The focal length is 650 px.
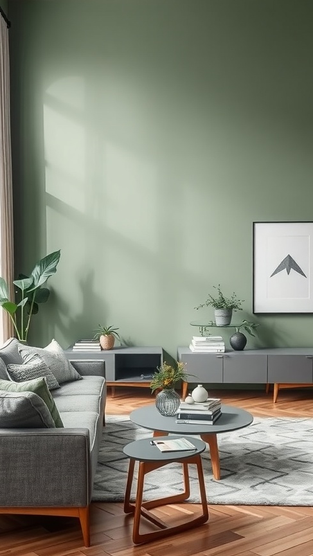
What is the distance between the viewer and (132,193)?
6720 mm

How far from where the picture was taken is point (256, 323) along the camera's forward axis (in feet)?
21.9

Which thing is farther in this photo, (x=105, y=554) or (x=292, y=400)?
(x=292, y=400)

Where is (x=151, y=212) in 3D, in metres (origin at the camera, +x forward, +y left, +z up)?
(6.72, 0.05, 0.68)

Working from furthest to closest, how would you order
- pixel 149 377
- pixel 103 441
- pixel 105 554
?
pixel 149 377
pixel 103 441
pixel 105 554

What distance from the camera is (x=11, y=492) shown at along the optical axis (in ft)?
9.54

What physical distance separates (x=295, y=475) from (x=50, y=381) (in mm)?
1787

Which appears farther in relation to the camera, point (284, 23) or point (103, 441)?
point (284, 23)

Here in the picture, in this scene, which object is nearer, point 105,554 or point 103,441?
point 105,554

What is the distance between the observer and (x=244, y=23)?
6.67m

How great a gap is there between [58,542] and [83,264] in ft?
13.2

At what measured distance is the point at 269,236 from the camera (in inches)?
263

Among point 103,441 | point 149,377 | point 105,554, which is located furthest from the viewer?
point 149,377

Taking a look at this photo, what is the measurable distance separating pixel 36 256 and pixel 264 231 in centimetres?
237

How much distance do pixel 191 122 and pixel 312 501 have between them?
4.30 metres

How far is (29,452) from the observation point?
9.54 feet

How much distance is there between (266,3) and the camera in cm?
665

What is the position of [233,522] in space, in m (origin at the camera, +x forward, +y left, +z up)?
(3.19, -0.38, -1.21)

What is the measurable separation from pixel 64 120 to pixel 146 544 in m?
4.84

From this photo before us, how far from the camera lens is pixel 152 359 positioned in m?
6.53

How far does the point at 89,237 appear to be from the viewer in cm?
674

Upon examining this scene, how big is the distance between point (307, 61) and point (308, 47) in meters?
0.14

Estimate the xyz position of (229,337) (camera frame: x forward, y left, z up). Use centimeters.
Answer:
(667, -76, -61)
